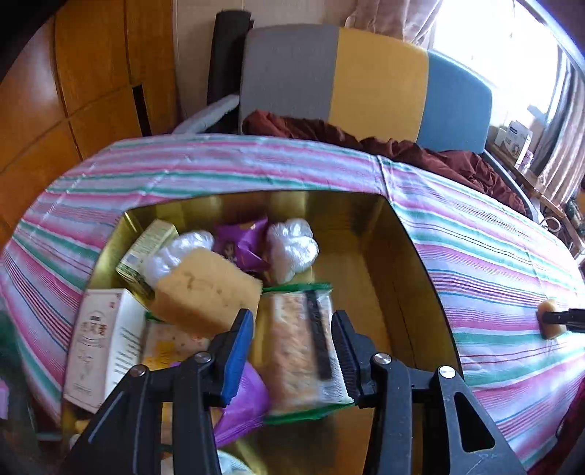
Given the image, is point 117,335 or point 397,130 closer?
point 117,335

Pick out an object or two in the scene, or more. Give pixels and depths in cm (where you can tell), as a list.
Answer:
- green-edged snack pack (292, 346): 14.1 cm
- yellow sponge (206, 292): 14.1 cm
- white carton (100, 344)
- gold-lined box (398, 270): 18.5 cm
- small yellow-green carton (146, 246): 18.2 cm
- purple packet (242, 242): 19.0 cm

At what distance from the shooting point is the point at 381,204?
20.5cm

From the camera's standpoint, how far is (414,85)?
1.933 ft

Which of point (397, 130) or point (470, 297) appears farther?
point (397, 130)

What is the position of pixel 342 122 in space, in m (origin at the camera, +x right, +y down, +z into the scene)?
(0.206, -0.527, 0.765)

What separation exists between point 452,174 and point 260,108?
762 millimetres

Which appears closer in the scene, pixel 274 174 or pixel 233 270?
pixel 233 270

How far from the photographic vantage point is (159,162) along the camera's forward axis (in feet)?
1.15

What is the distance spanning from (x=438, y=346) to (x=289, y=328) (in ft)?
0.36

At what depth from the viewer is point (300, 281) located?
0.19m

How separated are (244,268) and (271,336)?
2.49 inches

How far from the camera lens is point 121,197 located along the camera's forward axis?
285mm

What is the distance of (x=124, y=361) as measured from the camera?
0.11 metres

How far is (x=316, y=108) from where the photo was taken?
0.74m

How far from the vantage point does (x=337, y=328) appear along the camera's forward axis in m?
0.10

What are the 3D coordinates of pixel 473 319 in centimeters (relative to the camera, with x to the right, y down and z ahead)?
(19.7, 6.9, 17.5)

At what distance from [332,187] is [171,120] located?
1188mm
